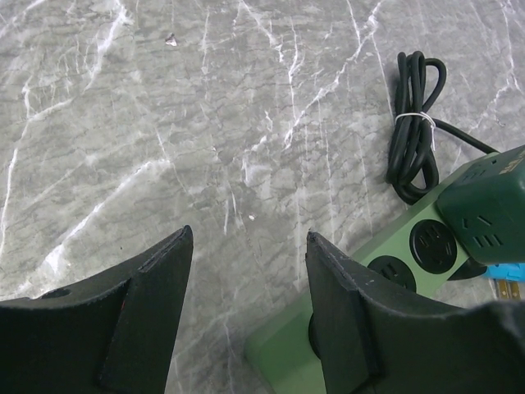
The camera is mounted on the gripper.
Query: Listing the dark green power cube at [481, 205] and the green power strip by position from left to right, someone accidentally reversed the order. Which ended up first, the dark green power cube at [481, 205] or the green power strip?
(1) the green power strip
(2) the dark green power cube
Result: (2) the dark green power cube
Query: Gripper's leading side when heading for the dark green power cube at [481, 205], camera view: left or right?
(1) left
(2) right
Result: (2) right
